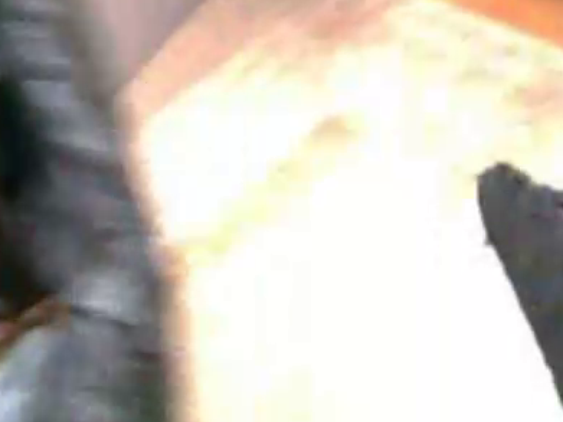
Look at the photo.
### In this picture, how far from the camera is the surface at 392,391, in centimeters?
52.5 cm.

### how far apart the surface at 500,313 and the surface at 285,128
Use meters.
0.250 m.

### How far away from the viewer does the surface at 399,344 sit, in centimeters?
55.0 cm.

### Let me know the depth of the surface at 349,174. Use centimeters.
67.3 cm.

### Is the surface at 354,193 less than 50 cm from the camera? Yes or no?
No.

